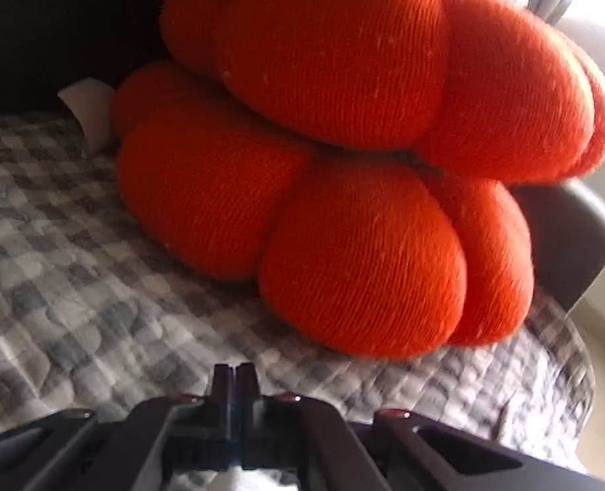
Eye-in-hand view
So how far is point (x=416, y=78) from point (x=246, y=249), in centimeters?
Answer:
I'd say 12.9 cm.
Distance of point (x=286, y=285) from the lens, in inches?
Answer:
It's roughly 10.5 in from the lens.
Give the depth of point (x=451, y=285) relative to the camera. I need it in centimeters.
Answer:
28.0 cm, roughly.
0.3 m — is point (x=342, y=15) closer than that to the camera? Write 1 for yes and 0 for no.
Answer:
1
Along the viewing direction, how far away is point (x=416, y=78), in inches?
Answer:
That's 9.3 in.
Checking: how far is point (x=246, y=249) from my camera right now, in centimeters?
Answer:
Estimated at 27.2 cm.
